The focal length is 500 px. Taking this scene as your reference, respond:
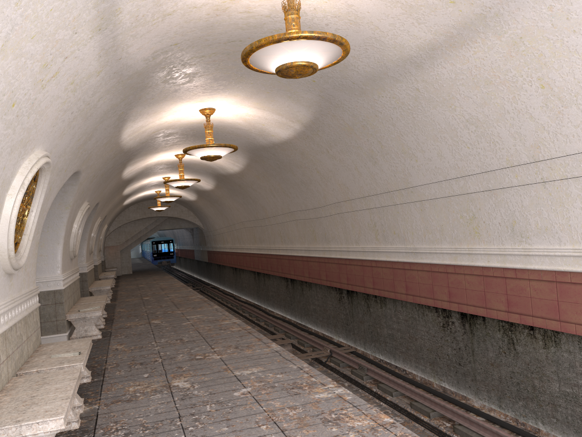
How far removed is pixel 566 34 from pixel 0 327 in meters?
5.55

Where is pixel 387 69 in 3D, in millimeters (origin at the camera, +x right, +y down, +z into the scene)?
(1191, -1845, 6233)

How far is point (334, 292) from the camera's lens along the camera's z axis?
11.9 m

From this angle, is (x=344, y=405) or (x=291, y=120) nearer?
(x=344, y=405)

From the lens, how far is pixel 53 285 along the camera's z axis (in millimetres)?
8920

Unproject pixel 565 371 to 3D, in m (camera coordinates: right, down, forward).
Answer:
(3.09, 1.72, 5.67)

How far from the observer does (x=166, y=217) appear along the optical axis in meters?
28.3

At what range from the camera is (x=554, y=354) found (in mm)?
5802

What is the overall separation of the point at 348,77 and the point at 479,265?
3.08 metres

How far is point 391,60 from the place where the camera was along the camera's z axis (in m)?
6.03

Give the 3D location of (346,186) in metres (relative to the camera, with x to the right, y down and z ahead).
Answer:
(1.10, -0.62, 9.88)

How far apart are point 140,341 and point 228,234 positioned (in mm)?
13885

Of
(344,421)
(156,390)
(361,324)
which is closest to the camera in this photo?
(344,421)

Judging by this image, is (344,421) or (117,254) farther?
(117,254)

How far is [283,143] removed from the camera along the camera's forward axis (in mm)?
10556

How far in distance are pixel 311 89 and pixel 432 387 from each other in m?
5.05

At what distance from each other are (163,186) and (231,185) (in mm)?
5696

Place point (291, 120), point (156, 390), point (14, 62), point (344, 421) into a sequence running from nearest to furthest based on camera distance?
point (14, 62)
point (344, 421)
point (156, 390)
point (291, 120)

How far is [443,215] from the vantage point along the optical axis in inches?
290

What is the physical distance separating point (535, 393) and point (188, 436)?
4269mm

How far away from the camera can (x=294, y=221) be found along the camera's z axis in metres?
13.7

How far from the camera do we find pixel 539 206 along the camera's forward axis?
5646mm

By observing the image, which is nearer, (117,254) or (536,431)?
(536,431)
